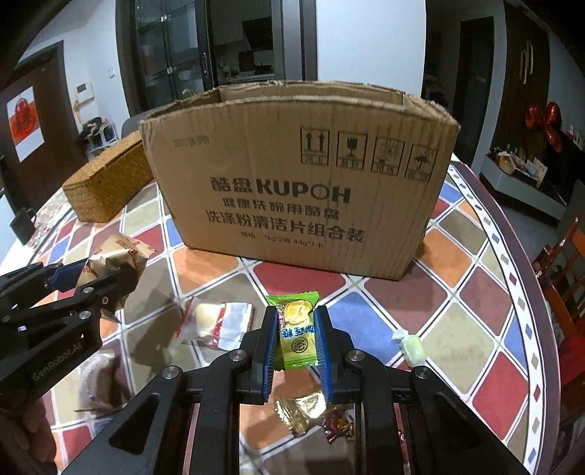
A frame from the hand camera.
Q1. How far does the green candy packet at (x=295, y=329) sit from the gold wrapper at (x=302, y=411) in meters?
A1. ~0.068 m

Q2. Let me check the distance from the box at (x=296, y=183) to the red candy at (x=338, y=426). I need it in meters.
A2. ~0.161 m

Q3. what depth is the green candy packet at (x=295, y=329) at
I need it in meters.
A3. ~0.105 m

Q4. Can you tell if the red candy at (x=338, y=426) is closer to the camera than the spot at (x=388, y=430)?
A4. No

Q5. In this picture, how far from the camera is the gold wrapper at (x=302, y=411) in meters?
A5. ~0.120 m

Q6. How far does the spot at (x=153, y=166) lie from the point of view of this shot in meters?
A6. ~0.155 m

Q7. For my depth test, please say which of the pale green candy at (x=411, y=345) and the spot at (x=256, y=132) is the farther object.
A7. The pale green candy at (x=411, y=345)

Q8. From the camera's point of view, which is nearer: the box at (x=296, y=183) or the spot at (x=219, y=73)?
A8. The box at (x=296, y=183)

